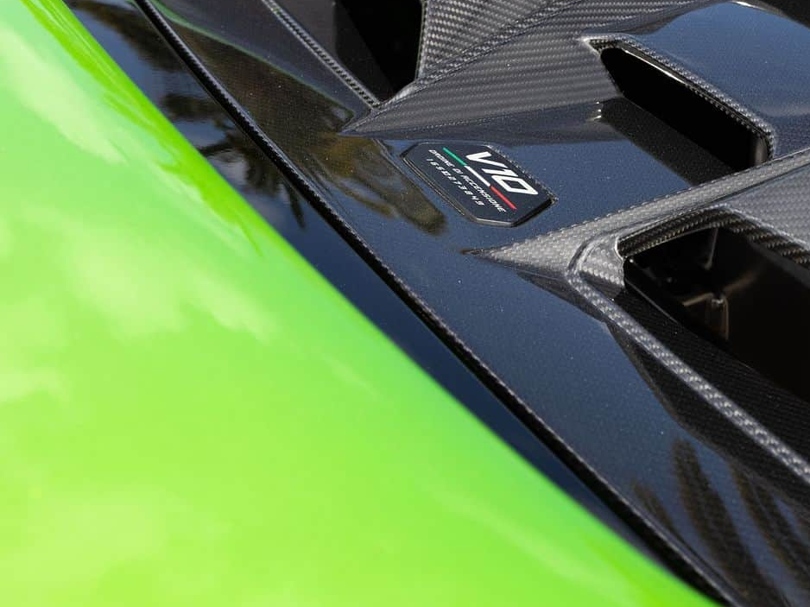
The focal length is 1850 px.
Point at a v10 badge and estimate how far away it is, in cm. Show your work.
Location: (479, 181)
Edge pixels: (407, 152), (543, 208)
Apparent size = sqrt((543 - 407)^2 + (208 - 152)^2) = 147 px
Real size ≈ 7.4 cm
Depth = focal length * real size / apparent size = 1850 * 7.4 / 147 = 93.1 cm
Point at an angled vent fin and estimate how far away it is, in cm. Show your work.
Location: (686, 110)
Edge pixels: (602, 52), (764, 161)
Apparent size = sqrt((764 - 602)^2 + (161 - 52)^2) = 195 px
Real size ≈ 10.2 cm
Depth = focal length * real size / apparent size = 1850 * 10.2 / 195 = 96.8 cm
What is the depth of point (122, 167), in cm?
86.8
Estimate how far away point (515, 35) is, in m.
1.048
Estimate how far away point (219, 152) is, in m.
0.934
